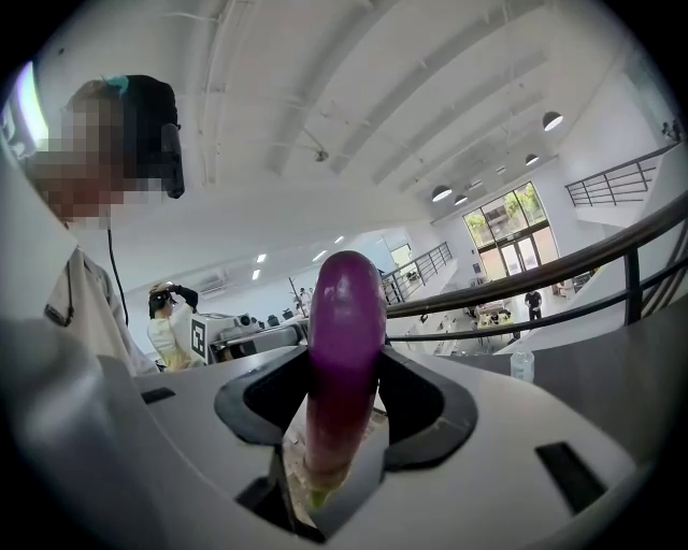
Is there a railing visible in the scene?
Yes, there is.
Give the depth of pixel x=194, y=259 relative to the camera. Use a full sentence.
The z-distance from the camera to pixel x=194, y=259 is 1.55 m.
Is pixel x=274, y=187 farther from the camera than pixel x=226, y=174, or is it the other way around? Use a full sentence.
Out of pixel x=274, y=187 and pixel x=226, y=174, the one further from the camera is pixel x=274, y=187.
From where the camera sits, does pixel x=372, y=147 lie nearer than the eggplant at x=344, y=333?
Nope
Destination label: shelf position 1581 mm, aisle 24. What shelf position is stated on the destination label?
The stated shelf position is 1581 mm.
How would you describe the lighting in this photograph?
The space is brightly lit, with daylight entering through the large windows and lamps on the ceiling.
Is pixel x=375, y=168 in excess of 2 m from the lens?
Yep
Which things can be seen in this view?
The view includes a purple eggplant, black gripper jaws, people, a railing, a clear bottle, hanging lamps and large windows.
